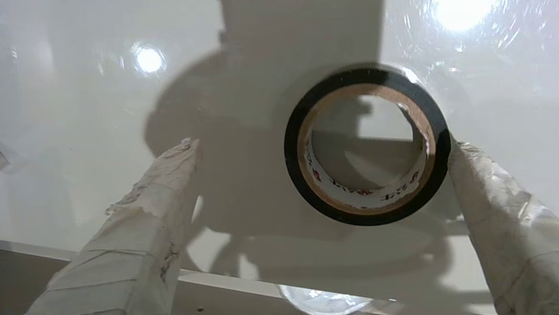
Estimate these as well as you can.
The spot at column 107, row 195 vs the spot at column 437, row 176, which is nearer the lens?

The spot at column 437, row 176.

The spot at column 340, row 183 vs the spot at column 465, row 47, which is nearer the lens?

The spot at column 465, row 47.

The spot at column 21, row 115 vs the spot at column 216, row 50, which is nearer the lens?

The spot at column 216, row 50.

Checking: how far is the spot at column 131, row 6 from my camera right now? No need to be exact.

16 cm.

